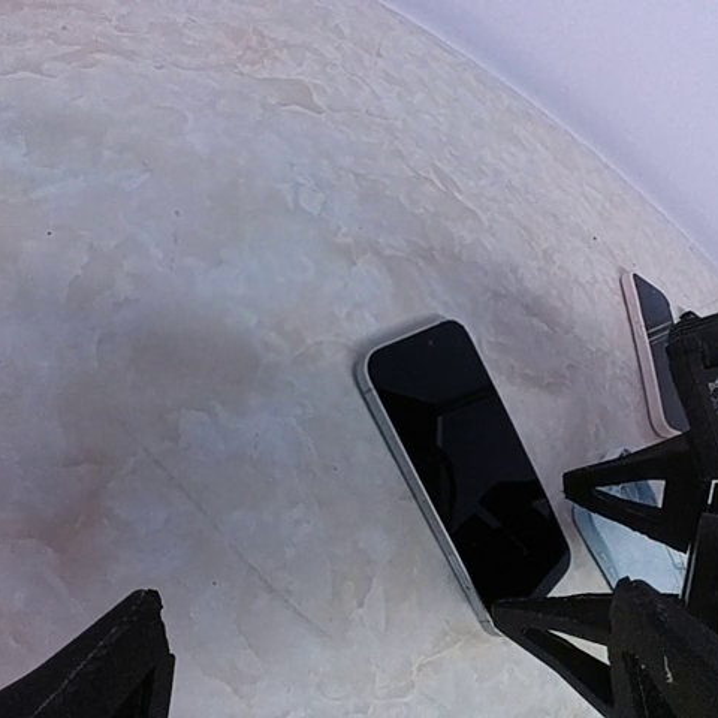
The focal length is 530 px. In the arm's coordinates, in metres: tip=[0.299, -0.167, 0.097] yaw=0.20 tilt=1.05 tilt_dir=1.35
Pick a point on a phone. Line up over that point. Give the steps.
Phone: at (437, 410)
Where the gripper would land: (233, 611)
Offset right in the picture ≈ 0.086 m
Offset up in the picture ≈ 0.088 m
Picture right, in the arm's axes = (cos(yaw), sin(yaw)) = (cos(0.20), sin(0.20)) = (0.980, 0.199)
Picture up, in the arm's axes = (-sin(yaw), cos(yaw)) = (-0.199, 0.980)
Move = offset right * picture right + offset up * picture up = 0.086 * (0.980, 0.199) + 0.088 * (-0.199, 0.980) = (0.067, 0.103) m
Goal = tip + move = (0.299, -0.167) + (0.067, 0.103) = (0.366, -0.064) m
Distance to move = sqrt(0.067^2 + 0.103^2) = 0.123 m
Lined up before moving (within 0.02 m)? 0.123 >= 0.02, so no
